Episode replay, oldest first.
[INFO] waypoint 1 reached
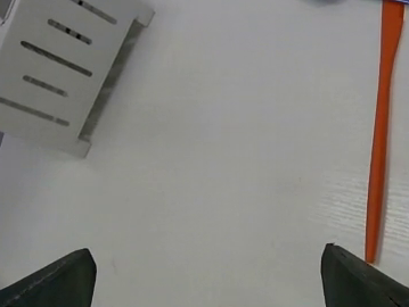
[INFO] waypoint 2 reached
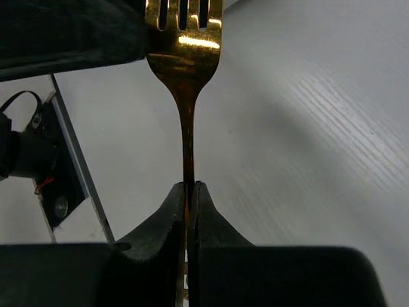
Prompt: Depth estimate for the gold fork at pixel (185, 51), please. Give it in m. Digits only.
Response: 0.101

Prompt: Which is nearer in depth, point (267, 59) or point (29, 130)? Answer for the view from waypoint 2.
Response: point (267, 59)

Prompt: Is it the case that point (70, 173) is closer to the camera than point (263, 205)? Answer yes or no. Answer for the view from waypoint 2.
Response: no

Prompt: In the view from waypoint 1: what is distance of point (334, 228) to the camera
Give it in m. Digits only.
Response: 0.274

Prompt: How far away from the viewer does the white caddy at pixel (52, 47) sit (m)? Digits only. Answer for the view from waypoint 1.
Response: 0.471

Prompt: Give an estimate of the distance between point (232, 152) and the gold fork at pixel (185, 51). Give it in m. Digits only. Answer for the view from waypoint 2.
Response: 0.191

